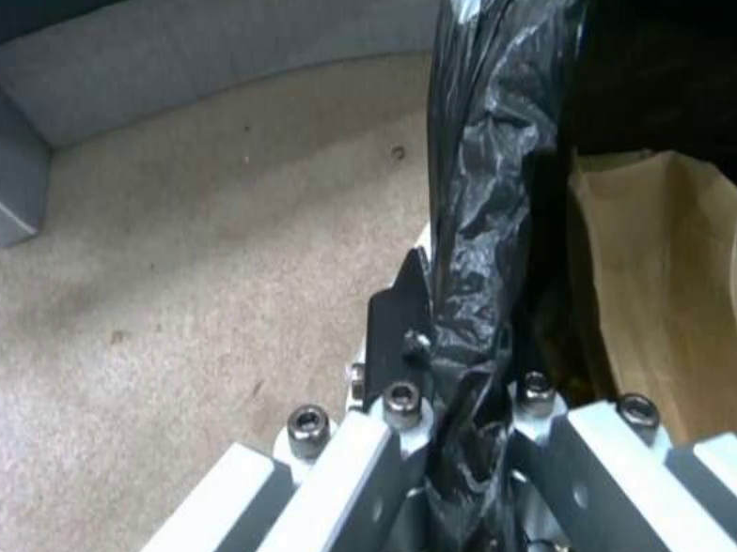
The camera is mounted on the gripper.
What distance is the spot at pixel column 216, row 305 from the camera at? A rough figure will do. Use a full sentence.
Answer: From the viewpoint of this photo, the spot at pixel column 216, row 305 is 0.50 meters away.
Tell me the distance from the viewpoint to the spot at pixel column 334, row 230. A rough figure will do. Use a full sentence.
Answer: As far as I can tell, the spot at pixel column 334, row 230 is 0.51 meters from the camera.
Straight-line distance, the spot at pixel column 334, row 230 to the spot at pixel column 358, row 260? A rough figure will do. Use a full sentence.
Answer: The distance of the spot at pixel column 334, row 230 from the spot at pixel column 358, row 260 is about 0.04 meters.
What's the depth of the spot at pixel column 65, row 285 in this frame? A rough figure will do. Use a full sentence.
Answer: In camera coordinates, the spot at pixel column 65, row 285 has a depth of 0.54 meters.
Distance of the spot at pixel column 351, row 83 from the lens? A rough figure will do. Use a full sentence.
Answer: Measured from the camera, the spot at pixel column 351, row 83 is 0.61 meters away.
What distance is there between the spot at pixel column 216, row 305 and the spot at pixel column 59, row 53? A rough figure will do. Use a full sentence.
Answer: The spot at pixel column 216, row 305 and the spot at pixel column 59, row 53 sit about 0.32 meters from each other.
